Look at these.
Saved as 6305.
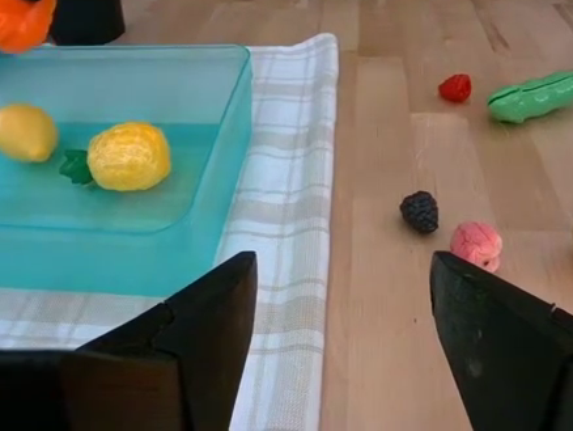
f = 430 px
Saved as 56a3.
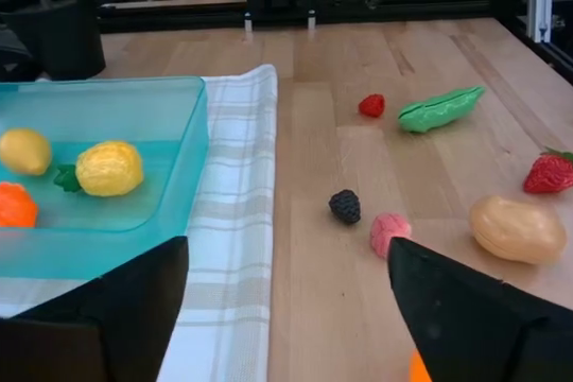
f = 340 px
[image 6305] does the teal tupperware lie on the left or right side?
Left.

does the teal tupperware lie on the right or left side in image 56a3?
Left.

